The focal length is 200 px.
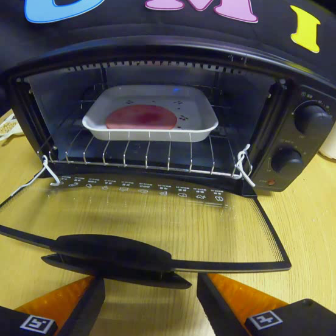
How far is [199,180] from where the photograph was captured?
0.222 m

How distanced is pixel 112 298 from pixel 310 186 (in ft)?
1.092

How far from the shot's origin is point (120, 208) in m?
0.221

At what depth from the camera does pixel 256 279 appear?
0.163 metres

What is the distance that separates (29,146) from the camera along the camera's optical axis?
0.316m

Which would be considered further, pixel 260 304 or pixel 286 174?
pixel 286 174

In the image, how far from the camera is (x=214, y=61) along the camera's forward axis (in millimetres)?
133

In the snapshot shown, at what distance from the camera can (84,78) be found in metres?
0.280

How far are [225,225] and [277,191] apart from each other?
96mm

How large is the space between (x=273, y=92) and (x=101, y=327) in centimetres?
30.2

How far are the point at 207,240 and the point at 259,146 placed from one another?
0.423 feet

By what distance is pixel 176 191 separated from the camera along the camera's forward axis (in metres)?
0.236

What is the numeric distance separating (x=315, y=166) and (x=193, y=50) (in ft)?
1.096

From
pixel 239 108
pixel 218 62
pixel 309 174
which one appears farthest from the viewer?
pixel 309 174

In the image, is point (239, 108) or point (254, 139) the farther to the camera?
point (239, 108)

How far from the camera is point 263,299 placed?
8.4cm

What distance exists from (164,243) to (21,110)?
0.228 meters

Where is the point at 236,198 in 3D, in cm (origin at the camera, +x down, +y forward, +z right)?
(4.1, 23.4, 8.5)

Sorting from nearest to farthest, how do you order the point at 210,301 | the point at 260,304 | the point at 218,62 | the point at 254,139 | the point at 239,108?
the point at 260,304 < the point at 210,301 < the point at 218,62 < the point at 254,139 < the point at 239,108

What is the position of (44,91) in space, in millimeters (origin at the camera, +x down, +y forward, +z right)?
(-108, 181, -137)

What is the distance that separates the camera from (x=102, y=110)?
9.24 inches

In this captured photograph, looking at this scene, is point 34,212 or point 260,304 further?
point 34,212

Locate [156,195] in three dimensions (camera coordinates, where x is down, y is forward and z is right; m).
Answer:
(0.038, 0.236, -0.013)
